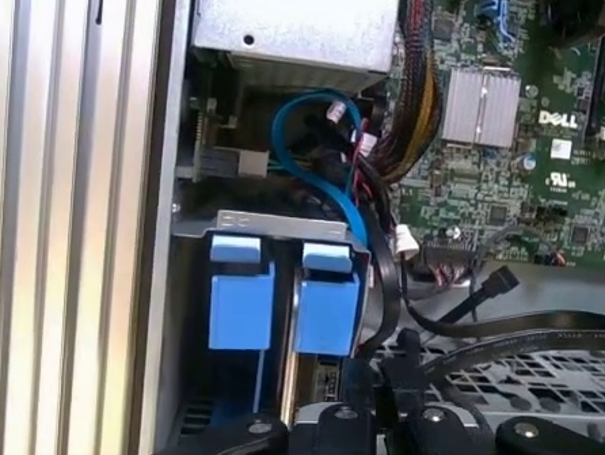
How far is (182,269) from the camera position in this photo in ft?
0.657

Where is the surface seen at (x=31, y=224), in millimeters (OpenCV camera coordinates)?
(-161, -2, 327)

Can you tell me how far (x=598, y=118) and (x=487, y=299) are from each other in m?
0.129

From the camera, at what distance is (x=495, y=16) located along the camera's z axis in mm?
299

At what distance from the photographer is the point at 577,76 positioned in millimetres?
317

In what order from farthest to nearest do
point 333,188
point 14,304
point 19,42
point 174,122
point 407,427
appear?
point 14,304, point 19,42, point 333,188, point 174,122, point 407,427

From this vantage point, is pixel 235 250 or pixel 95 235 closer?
pixel 235 250

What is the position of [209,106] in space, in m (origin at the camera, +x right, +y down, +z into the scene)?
(-0.033, -0.043, 0.191)

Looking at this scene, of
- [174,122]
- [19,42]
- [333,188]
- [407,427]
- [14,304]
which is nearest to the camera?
[407,427]

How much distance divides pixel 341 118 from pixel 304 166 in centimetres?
2.8

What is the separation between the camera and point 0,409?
0.342 m

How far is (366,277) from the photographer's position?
19.3cm

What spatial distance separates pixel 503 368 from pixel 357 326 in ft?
0.550

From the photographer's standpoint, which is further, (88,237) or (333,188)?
(88,237)

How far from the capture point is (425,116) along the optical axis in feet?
0.790

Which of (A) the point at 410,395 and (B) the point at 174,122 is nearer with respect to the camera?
(A) the point at 410,395

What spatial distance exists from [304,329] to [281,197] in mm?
69

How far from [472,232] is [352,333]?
16.7 cm

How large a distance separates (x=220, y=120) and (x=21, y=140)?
177mm

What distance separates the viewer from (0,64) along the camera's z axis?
0.312 meters

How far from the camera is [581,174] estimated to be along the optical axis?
32.8 centimetres

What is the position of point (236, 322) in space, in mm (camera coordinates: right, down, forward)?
(-22, 32, 186)

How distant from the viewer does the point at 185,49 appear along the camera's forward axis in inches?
6.26
